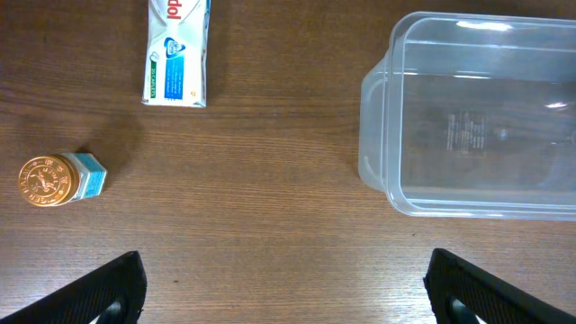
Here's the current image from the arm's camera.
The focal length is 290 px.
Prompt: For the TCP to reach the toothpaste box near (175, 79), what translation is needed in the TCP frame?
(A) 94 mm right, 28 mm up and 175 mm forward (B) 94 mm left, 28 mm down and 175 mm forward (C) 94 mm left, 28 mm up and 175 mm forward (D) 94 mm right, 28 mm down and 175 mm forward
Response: (C)

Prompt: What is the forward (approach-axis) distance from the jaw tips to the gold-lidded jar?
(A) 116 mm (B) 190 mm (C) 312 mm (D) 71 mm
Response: (A)

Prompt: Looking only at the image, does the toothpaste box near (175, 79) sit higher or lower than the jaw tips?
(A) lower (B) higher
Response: (B)

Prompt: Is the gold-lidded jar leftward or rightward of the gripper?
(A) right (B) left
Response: (B)

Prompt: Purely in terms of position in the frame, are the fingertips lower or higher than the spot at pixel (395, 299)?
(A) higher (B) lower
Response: (A)

